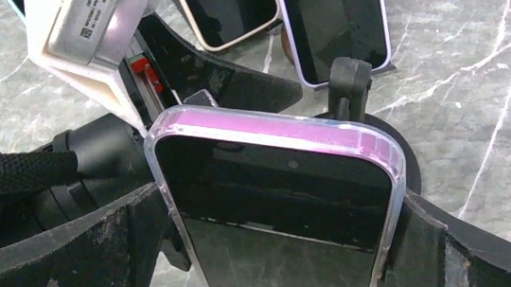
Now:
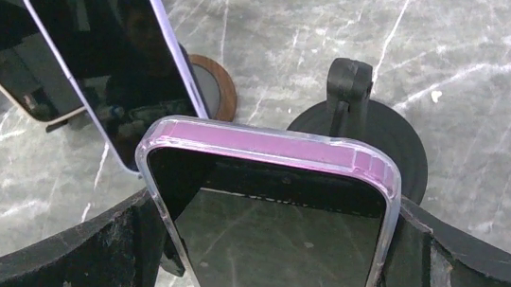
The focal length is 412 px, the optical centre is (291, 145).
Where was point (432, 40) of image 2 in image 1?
out of view
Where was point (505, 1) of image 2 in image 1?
out of view
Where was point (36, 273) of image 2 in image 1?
on the gripper
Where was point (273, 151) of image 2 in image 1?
moved
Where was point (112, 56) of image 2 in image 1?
out of view
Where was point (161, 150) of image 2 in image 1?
moved
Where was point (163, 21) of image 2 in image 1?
out of view
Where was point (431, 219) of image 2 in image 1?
on the gripper
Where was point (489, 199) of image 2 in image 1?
out of view
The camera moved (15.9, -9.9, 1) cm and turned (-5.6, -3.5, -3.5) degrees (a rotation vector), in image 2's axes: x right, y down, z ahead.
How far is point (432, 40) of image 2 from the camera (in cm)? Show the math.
Match in image 1: out of view, so can't triangulate
Depth by eye ~ 33.7 cm
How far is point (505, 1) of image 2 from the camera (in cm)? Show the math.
Match in image 1: out of view, so can't triangulate
Depth by eye ~ 33.9 cm
